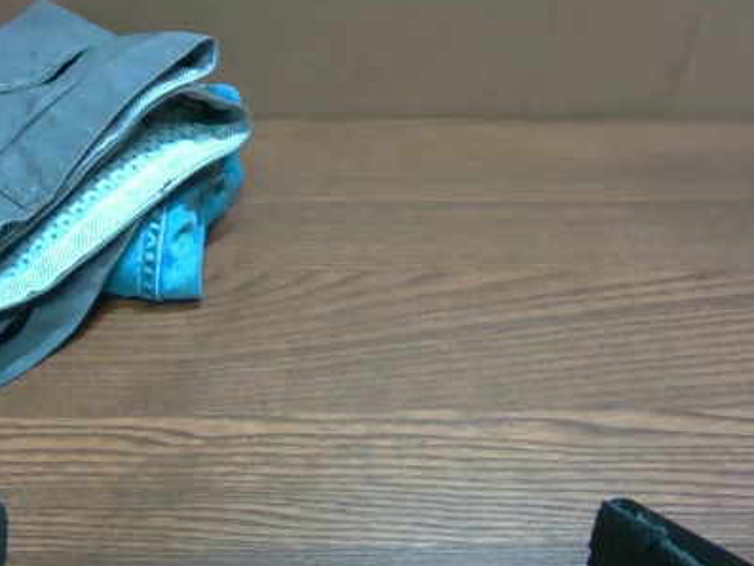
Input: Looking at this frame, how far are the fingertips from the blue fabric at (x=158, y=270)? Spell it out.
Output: Twenty-eight centimetres
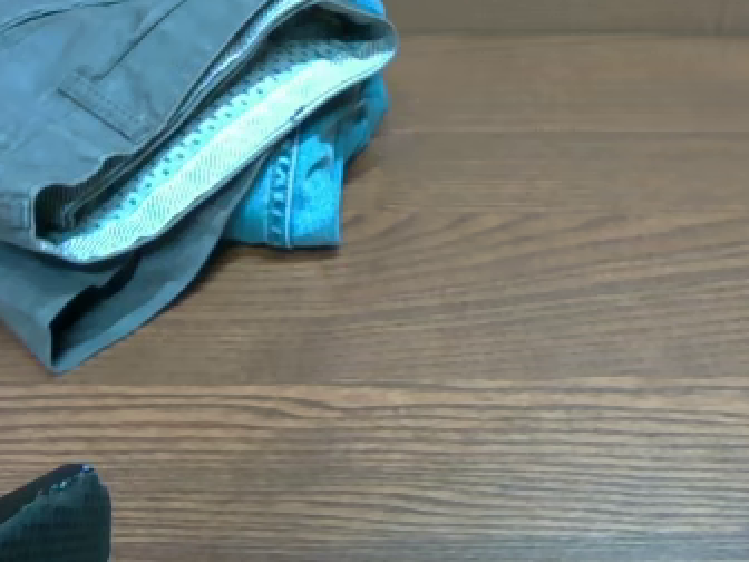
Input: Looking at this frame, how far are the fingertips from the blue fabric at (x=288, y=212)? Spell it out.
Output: Twenty-eight centimetres
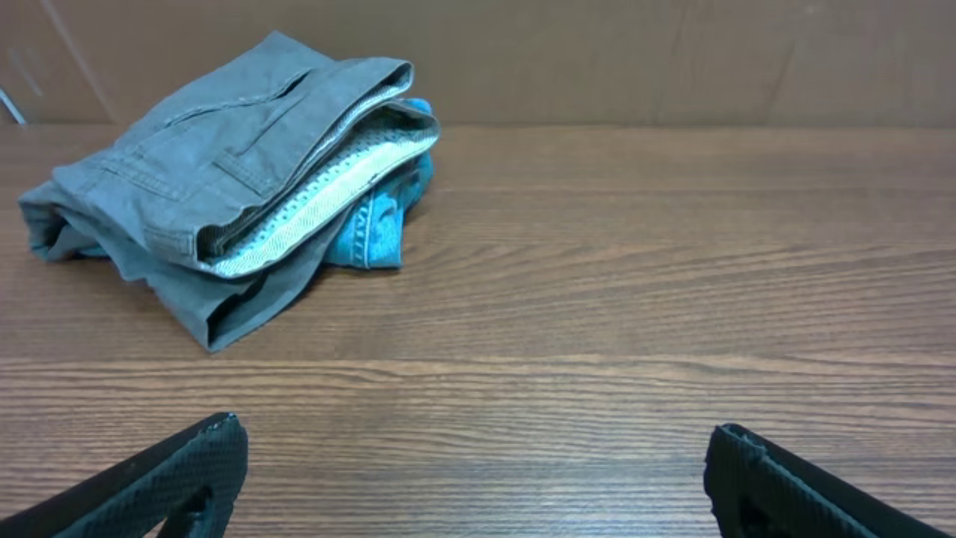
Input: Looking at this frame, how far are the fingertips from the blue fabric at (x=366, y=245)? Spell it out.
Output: Twenty-nine centimetres
